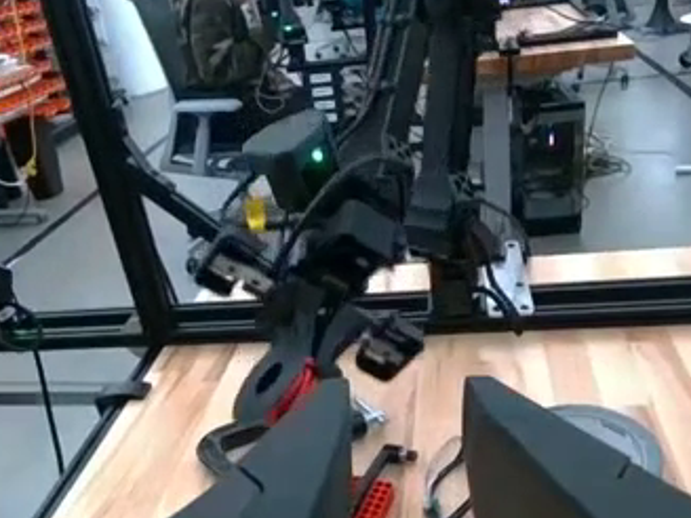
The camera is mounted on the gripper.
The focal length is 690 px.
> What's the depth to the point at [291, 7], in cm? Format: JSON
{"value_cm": 240}
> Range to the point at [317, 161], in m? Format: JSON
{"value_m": 0.55}
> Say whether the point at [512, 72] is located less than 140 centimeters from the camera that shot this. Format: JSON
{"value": false}
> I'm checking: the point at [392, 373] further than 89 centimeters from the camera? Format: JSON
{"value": false}
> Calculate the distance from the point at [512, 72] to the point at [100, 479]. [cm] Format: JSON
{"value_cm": 180}
